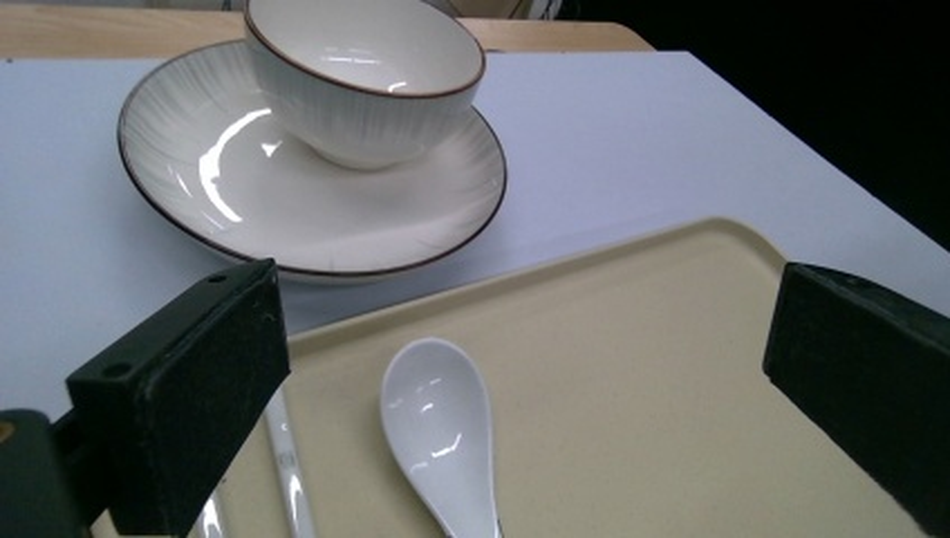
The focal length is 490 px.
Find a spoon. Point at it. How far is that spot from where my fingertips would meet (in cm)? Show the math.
Where the fingertips would meet: at (518, 277), depth ≈ 11.2 cm
Spoon: at (433, 400), depth ≈ 18.8 cm
Ahead = object depth - fingertip depth = 18.8 - 11.2 = 7.6 cm
Right of the fingertips ≈ -2.6 cm
Down from the fingertips ≈ 4.9 cm
Distance = sqrt(ahead^2 + right^2 + down^2) = sqrt(7.6^2 + (-2.6)^2 + 4.9^2) = 9.4 cm
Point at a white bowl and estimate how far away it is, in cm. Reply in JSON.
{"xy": [368, 63], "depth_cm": 27.9}
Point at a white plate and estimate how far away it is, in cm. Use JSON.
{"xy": [348, 225], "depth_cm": 24.1}
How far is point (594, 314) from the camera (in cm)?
25.5
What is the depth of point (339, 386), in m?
0.191
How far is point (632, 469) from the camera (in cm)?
20.7
